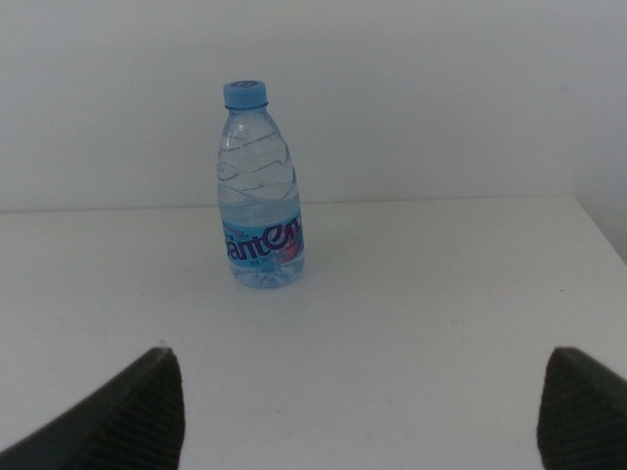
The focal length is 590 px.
> Camera distance of the point at x=596, y=410? [millimeters] Tell me briefly.
94 millimeters or so.
> Is the point at x=112, y=327 in front of the point at x=576, y=20, as seen from the camera?
Yes.
> How far do you reckon the point at x=576, y=20 is from the point at x=274, y=367? [millimeters] Tell me briefly.
About 430 millimeters.
> Is the distance from the camera to the point at x=20, y=42 greater than the distance to the point at x=274, y=367?
Yes.
> Quick one: the point at x=294, y=136 or the point at x=120, y=329, which is farther out from the camera? Answer in a sentence.
The point at x=294, y=136 is further away.
> In the actual world, the point at x=294, y=136 is how far from the point at x=596, y=410? [millimeters] Tell me briefly.
Close to 562 millimeters.
